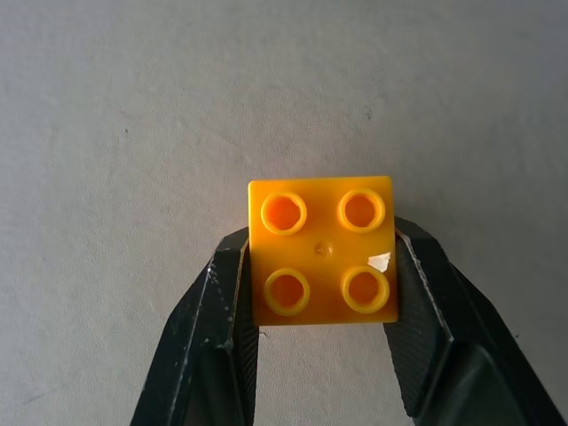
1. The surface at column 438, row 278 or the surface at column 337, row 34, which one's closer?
the surface at column 438, row 278
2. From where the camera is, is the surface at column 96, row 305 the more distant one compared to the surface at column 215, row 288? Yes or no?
yes
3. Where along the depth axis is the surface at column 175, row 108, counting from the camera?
128 mm
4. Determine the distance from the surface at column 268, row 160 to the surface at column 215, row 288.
65 mm
